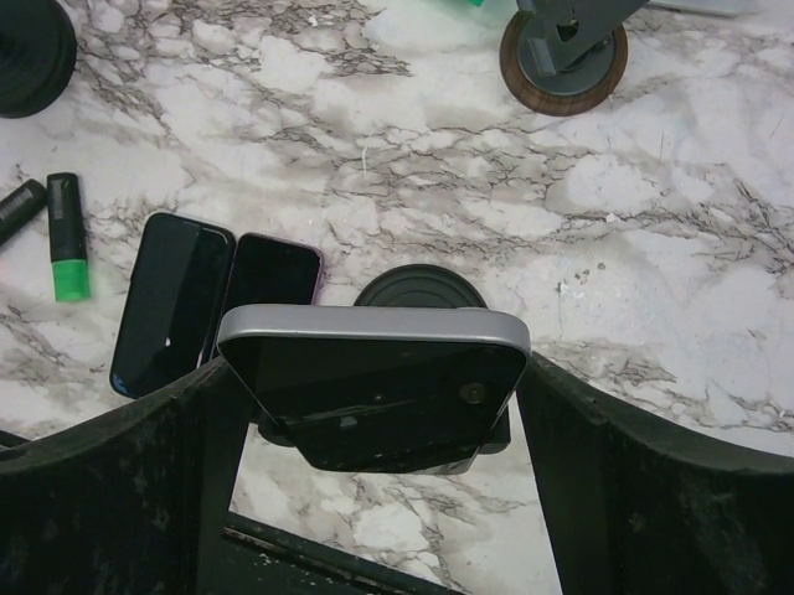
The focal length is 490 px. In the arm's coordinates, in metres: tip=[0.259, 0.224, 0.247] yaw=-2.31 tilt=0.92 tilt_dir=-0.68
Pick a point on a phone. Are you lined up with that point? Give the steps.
Phone: pixel (374, 373)
Spot straight below the gripper: (381, 364)
Gap right in the picture: about 0.002 m
Gap up in the picture: about 0.001 m
Picture right, in the arm's axes = (cos(yaw), sin(yaw)) = (cos(-2.31), sin(-2.31)) = (-0.674, -0.739)
Picture up, in the arm's axes = (-sin(yaw), cos(yaw)) = (0.739, -0.674)
Move = gap right * picture right + gap up * picture up = 0.002 * (-0.674, -0.739) + 0.001 * (0.739, -0.674) = (-0.001, -0.002) m
New position = tip + move = (0.259, 0.224) + (-0.001, -0.002) = (0.258, 0.222) m
Length of the move = sqrt((-0.001)^2 + (-0.002)^2) = 0.002 m
Lined up (within 0.02 m)? 0.002 < 0.02, so yes
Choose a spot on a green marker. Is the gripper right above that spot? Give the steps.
Green marker: pixel (68, 237)
Spot straight below the gripper: (381, 364)
Gap right in the picture: about -0.283 m
Gap up in the picture: about 0.089 m
Picture right, in the arm's axes = (cos(yaw), sin(yaw)) = (cos(-2.31), sin(-2.31)) = (-0.674, -0.739)
Picture up, in the arm's axes = (-sin(yaw), cos(yaw)) = (0.739, -0.674)
Move = gap right * picture right + gap up * picture up = -0.283 * (-0.674, -0.739) + 0.089 * (0.739, -0.674) = (0.257, 0.149) m
New position = tip + move = (0.259, 0.224) + (0.257, 0.149) = (0.516, 0.373) m
Length of the move = sqrt(0.257^2 + 0.149^2) = 0.297 m
Lined up (within 0.02 m)? 0.297 >= 0.02, so no
